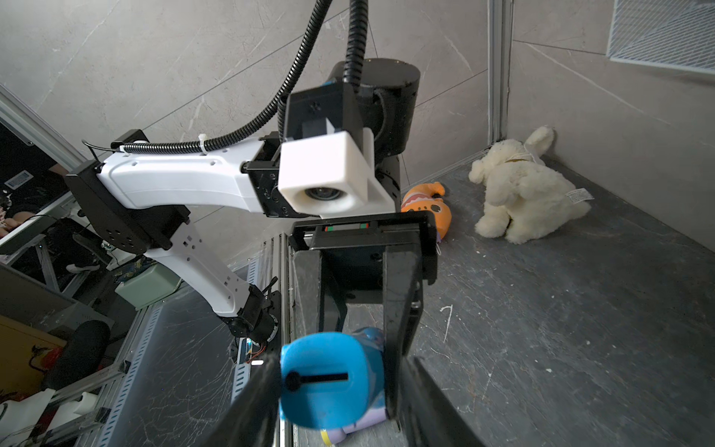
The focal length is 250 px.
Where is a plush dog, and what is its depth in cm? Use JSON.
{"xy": [527, 190], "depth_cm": 44.2}
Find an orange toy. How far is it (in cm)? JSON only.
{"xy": [418, 200], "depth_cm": 55.7}
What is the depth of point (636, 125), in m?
0.411
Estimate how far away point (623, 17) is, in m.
0.287
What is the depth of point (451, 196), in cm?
65.0
